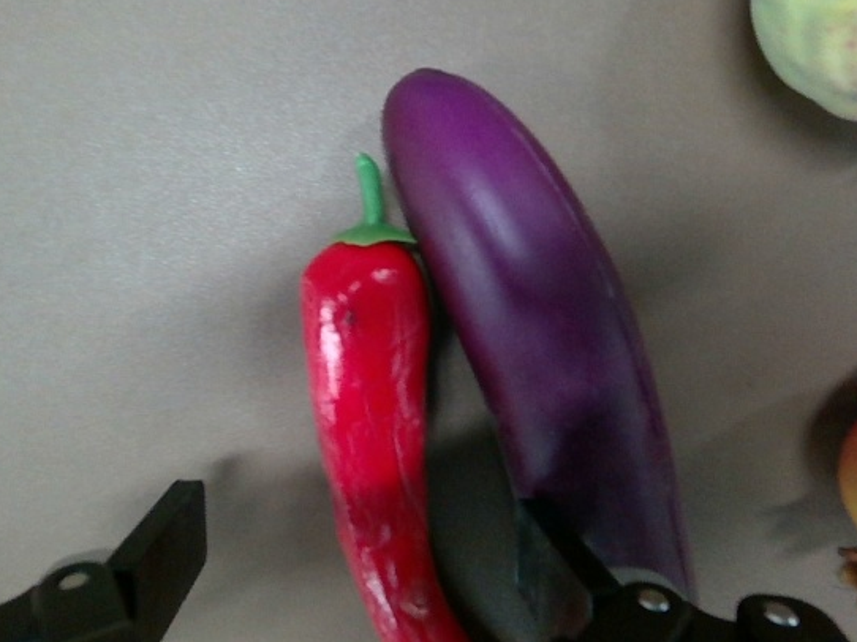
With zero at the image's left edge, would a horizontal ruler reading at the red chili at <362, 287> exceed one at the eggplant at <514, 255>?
no
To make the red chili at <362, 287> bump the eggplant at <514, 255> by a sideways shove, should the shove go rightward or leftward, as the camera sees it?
rightward
